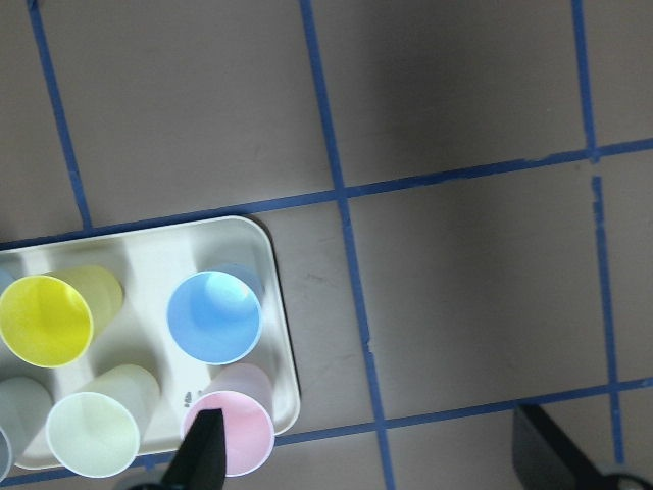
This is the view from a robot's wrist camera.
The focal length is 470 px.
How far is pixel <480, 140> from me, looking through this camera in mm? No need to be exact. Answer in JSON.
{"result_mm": 441}
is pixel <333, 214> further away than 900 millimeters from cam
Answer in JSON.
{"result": false}
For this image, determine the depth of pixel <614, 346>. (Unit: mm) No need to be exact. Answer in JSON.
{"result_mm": 477}
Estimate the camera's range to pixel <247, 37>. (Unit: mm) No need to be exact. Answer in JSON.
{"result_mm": 423}
